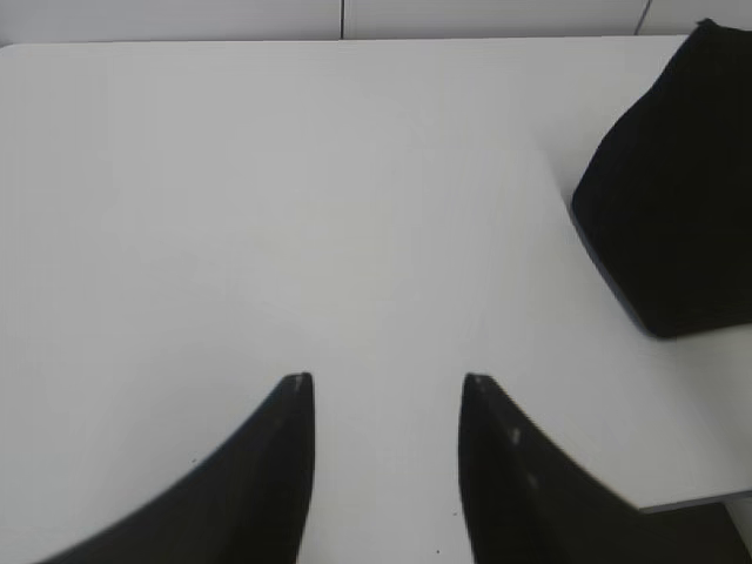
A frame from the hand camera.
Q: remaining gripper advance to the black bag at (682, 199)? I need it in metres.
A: 0.262 metres
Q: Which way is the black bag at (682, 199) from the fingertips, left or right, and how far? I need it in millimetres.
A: right 189 millimetres
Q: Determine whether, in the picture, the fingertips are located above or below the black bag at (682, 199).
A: below
